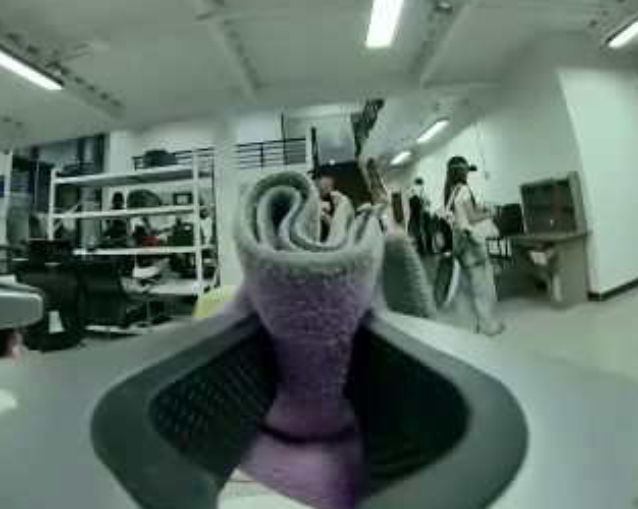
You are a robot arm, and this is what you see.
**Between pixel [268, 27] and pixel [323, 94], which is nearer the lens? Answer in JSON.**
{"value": "pixel [268, 27]"}

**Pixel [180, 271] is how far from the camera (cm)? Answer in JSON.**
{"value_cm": 372}

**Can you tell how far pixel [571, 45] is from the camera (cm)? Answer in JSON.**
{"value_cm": 236}

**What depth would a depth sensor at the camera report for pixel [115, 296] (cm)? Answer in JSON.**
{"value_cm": 255}

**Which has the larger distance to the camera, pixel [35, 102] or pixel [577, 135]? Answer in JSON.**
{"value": "pixel [35, 102]"}

